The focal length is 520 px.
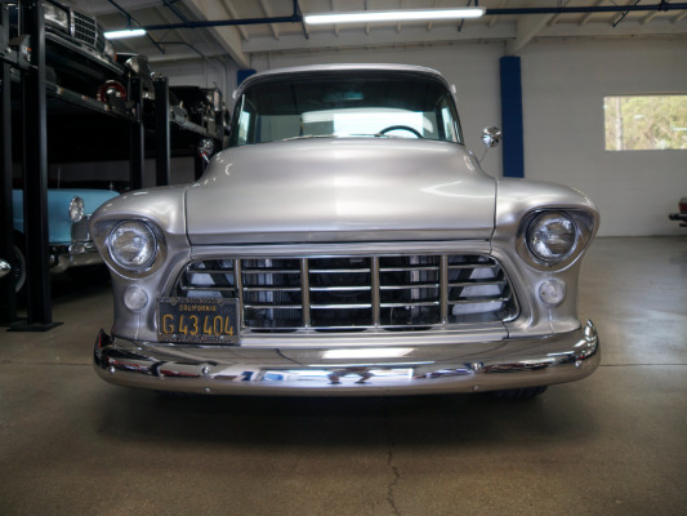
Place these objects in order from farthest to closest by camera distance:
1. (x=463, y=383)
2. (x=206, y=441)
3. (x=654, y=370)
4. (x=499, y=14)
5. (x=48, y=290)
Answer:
(x=499, y=14) → (x=48, y=290) → (x=654, y=370) → (x=206, y=441) → (x=463, y=383)

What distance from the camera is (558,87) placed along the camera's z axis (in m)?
12.3

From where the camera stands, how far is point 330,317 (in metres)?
1.80

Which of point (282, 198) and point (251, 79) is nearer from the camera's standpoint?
point (282, 198)

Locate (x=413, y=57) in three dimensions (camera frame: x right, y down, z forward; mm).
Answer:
(1670, -4824, 12489)

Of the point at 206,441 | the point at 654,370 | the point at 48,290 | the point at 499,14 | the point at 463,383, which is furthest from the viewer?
the point at 499,14

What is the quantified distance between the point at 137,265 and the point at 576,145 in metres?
12.6

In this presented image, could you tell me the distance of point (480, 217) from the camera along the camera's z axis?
5.50 ft

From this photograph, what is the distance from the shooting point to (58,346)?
3.13 m

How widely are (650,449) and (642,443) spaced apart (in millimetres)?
48

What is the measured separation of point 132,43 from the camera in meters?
12.2

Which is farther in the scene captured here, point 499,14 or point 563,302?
point 499,14

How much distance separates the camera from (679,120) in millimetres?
12524

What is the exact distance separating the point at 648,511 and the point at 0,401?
246 centimetres

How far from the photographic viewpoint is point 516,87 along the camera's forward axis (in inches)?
481

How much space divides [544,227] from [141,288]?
53.3 inches

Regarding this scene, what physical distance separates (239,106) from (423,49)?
10764 millimetres

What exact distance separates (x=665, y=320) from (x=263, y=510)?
133 inches

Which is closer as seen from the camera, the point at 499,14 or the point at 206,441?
the point at 206,441

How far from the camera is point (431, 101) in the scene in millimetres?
2782

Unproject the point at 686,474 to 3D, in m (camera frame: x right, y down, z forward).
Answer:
(1.04, 0.66, 1.61)

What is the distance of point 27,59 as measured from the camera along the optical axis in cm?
341

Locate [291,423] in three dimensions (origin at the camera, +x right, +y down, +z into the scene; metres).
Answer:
(-0.20, 0.63, 1.95)
